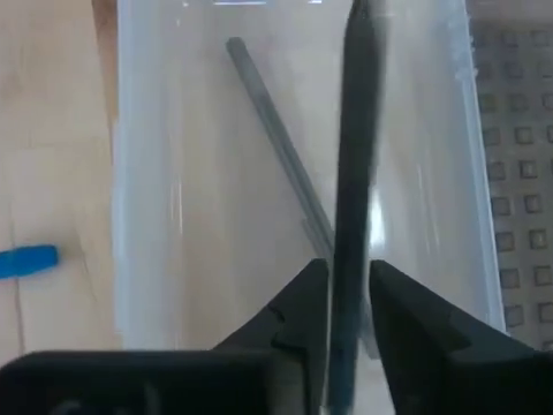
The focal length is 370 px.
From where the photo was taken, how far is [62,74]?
0.177 metres

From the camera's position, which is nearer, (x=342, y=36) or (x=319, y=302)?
(x=319, y=302)

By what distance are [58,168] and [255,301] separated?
103 millimetres

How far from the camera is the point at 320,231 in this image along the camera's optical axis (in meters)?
0.164

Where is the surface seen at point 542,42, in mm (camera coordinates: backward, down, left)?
(-177, -84, -135)

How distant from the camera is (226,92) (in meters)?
0.173

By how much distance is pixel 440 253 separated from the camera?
0.156 m

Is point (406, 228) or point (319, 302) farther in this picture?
point (406, 228)

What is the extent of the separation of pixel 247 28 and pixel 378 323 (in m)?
0.147

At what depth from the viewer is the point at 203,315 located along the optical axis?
0.160 metres

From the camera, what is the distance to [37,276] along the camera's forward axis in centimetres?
16.5

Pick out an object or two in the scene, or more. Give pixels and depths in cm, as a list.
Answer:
- dark pen [354,173]: 9.3 cm
- grey pencil [288,158]: 16.8 cm

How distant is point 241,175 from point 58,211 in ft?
0.259

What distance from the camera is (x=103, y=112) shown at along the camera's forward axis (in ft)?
0.574

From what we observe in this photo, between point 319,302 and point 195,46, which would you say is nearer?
point 319,302

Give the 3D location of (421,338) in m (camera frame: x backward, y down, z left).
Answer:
(-0.065, 0.024, -0.026)

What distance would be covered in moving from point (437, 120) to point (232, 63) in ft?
0.317

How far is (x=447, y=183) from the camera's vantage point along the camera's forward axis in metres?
0.156
